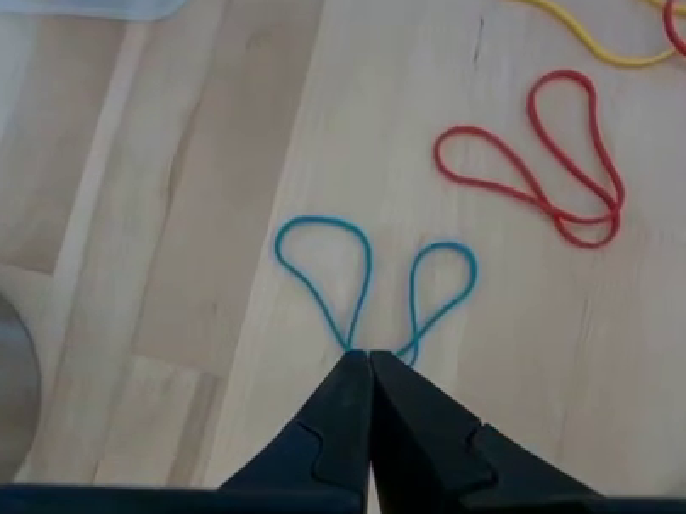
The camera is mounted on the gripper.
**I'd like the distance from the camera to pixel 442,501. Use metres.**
Roughly 0.061 metres.

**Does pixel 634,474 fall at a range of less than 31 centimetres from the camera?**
Yes

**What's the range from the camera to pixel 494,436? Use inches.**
Maybe 2.8 inches.

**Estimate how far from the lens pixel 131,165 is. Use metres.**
Roughly 0.254 metres.

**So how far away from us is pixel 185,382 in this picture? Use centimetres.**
23.4 centimetres, roughly.

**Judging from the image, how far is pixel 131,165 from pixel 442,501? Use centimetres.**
Close to 23.3 centimetres.

